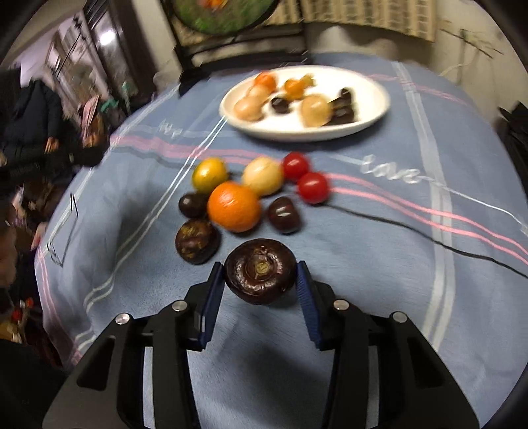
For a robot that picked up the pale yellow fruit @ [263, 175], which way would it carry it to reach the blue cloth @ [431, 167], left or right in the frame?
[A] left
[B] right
[B]

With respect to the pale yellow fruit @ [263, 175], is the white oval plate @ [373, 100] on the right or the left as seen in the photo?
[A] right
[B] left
[A]

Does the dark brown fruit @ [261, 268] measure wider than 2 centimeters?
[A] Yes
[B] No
[A]

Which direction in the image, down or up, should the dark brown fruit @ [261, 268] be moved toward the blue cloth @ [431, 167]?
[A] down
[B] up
[B]

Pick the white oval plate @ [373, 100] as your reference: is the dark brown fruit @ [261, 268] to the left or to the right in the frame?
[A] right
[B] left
[B]

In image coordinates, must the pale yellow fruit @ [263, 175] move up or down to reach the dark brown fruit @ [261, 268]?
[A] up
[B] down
[B]

